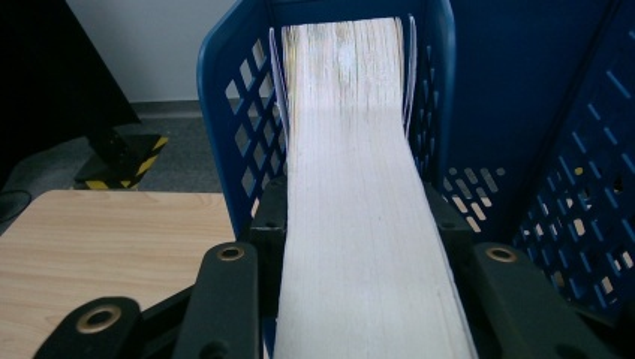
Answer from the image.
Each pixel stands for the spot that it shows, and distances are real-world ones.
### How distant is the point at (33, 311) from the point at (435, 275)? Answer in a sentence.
Going straight from the point at (435, 275) to the point at (33, 311) covers 47.3 cm.

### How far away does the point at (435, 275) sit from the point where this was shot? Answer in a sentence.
The point at (435, 275) appears at a camera distance of 7.0 cm.

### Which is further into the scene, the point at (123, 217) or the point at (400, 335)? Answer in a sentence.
Of the point at (123, 217) and the point at (400, 335), the one sitting further away is the point at (123, 217).

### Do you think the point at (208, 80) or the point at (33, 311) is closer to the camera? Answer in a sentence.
Looking at the point at (208, 80) and the point at (33, 311), what sits nearer the lens is the point at (208, 80).

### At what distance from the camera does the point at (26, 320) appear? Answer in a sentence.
From the lens, the point at (26, 320) is about 36.0 cm away.

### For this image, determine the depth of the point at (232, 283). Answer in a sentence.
Seen from the camera, the point at (232, 283) lies at a depth of 6.1 cm.

